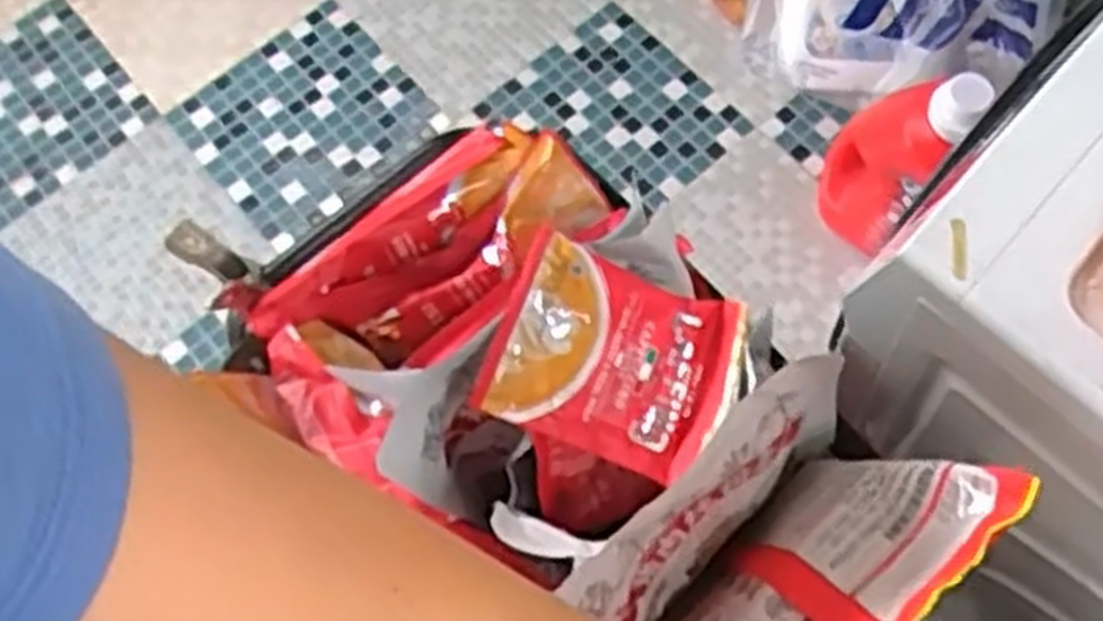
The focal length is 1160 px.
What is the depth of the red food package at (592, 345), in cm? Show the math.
Edges: (503, 315), (732, 405)
Physical size ≈ 11.3 cm
Apparent size = sqrt((732 - 503)^2 + (405 - 315)^2) = 246 px
Distance from the camera = focal length * physical size / apparent size = 1160 * 11.3 / 246 = 53.3 cm
